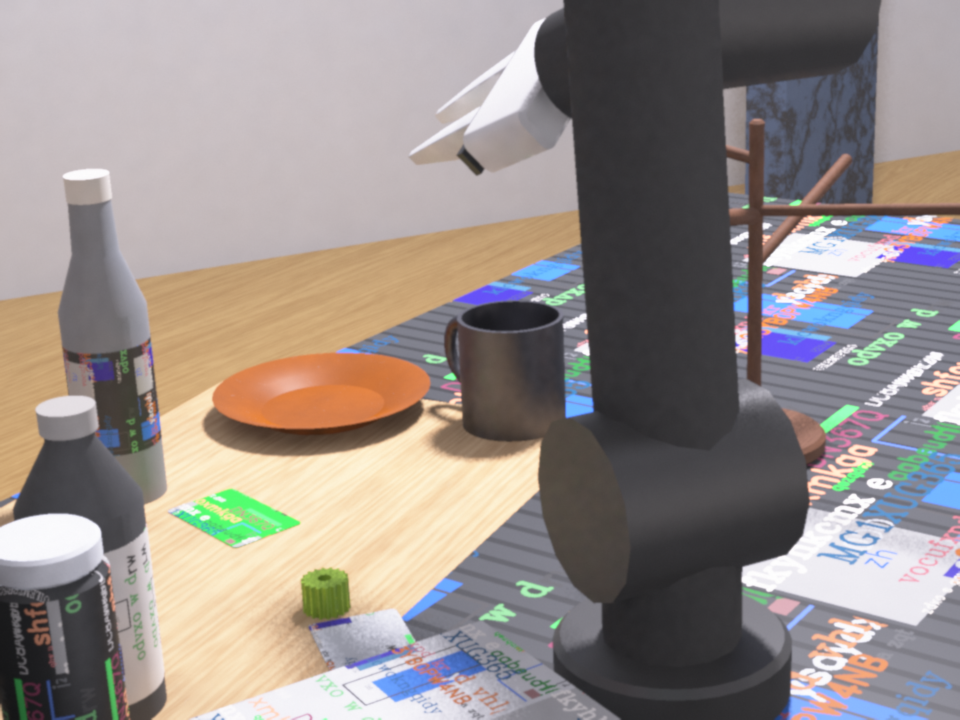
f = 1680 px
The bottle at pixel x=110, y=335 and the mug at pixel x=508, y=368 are 29.1 centimeters apart.
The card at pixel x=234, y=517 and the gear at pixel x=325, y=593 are 17.0 centimeters apart.
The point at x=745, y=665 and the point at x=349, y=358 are 61.1 centimeters apart.
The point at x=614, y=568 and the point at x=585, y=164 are 19.8 centimeters apart.
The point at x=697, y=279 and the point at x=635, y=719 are 22.5 centimeters apart.
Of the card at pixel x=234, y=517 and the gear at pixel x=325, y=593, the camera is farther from the card.
